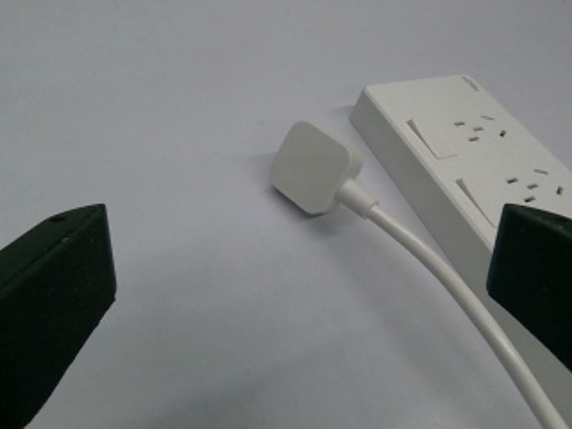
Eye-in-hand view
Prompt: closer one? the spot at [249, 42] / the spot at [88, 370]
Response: The spot at [88, 370]

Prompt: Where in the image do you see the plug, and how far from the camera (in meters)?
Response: [311, 167], 0.181 m

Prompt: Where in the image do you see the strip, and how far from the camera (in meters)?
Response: [476, 168], 0.202 m

